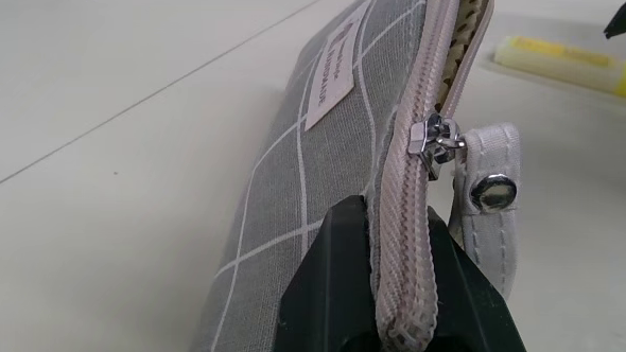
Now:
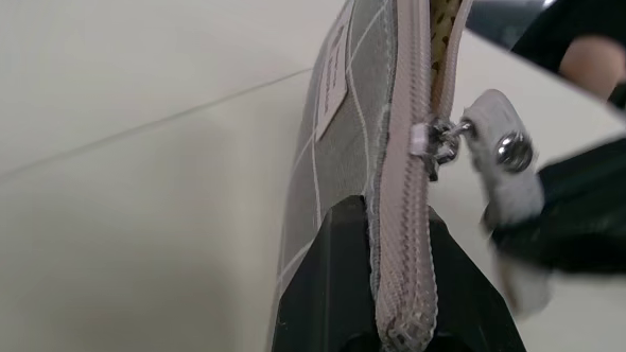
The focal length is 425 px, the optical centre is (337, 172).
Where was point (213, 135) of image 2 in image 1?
[244, 71]
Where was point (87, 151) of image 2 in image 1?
[141, 108]
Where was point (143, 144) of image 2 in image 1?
[185, 92]
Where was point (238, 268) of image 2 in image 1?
hidden
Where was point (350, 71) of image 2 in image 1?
moved
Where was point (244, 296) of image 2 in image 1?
hidden
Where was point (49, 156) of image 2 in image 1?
[112, 118]
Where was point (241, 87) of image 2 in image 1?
[260, 29]
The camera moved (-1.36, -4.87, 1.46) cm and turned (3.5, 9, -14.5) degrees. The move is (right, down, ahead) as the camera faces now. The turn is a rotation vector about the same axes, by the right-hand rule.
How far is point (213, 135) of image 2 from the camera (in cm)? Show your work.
Match in image 1: (244, 71)
Lens distortion: small
Corrected for the turn = (244, 71) rotated by (-3.5, -9, 14.5) degrees = (200, 65)
Parallax in y = 65 - 135 = -70 px
Pixels from centre = 65 - 172 = -107 px
Depth = (focal length * move down - pixels from centre * move ahead) / parallax = (425 * (-4.87) - (-107) * 1.46) / (-70) = (-2069.75 - (-156.22)) / (-70) = -1913.53 / (-70) = 27.3 cm
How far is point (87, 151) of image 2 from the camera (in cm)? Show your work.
Match in image 1: (141, 108)
Lens distortion: small
Corrected for the turn = (141, 108) rotated by (-3.5, -9, 14.5) degrees = (78, 70)
Parallax in y = 70 - 151 = -81 px
Pixels from centre = 70 - 172 = -102 px
Depth = (focal length * move down - pixels from centre * move ahead) / parallax = (425 * (-4.87) - (-102) * 1.46) / (-81) = (-2069.75 - (-148.92)) / (-81) = -1920.83 / (-81) = 23.7 cm
